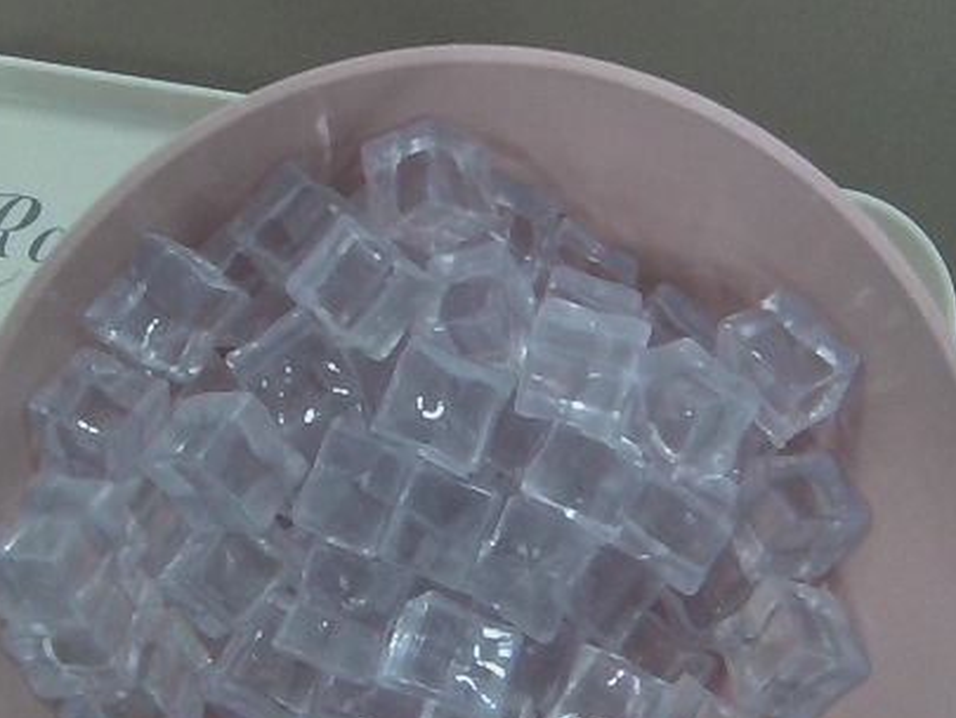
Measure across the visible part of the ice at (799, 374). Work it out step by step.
Actual span ≈ 2.8 cm
Edges: (760, 306), (825, 418)
Span in pixels = √((825 - 760)² + (418 - 306)²) = 129 px
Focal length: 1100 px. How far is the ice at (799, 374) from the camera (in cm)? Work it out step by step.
Depth = focal length × actual span / span in pixels = 1100 × 2.8 / 129 = 23.9 cm
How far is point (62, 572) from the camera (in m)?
0.206
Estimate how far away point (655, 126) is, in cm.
22.2
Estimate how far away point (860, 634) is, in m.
0.240
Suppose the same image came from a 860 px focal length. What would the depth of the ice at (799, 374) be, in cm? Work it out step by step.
Depth = focal length × actual span / span in pixels = 860 × 2.8 / 129 = 18.7 cm
